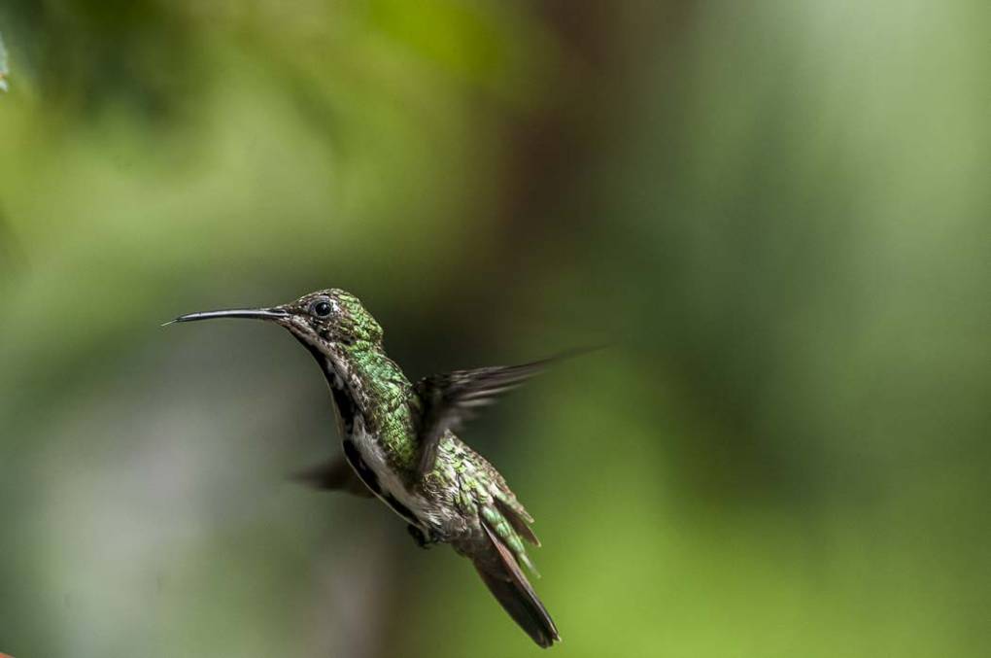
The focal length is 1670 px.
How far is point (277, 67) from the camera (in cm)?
45.3
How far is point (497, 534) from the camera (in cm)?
35.5
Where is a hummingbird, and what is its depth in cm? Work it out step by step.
Location: (415, 446)
Edges: (296, 300), (558, 640)
Size in the image = √((558 - 296)² + (640 - 300)²) = 429 px
Actual size ≈ 8.4 cm
Depth = focal length · actual size / size in the image = 1670 · 8.4 / 429 = 32.7 cm
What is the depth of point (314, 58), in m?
0.47
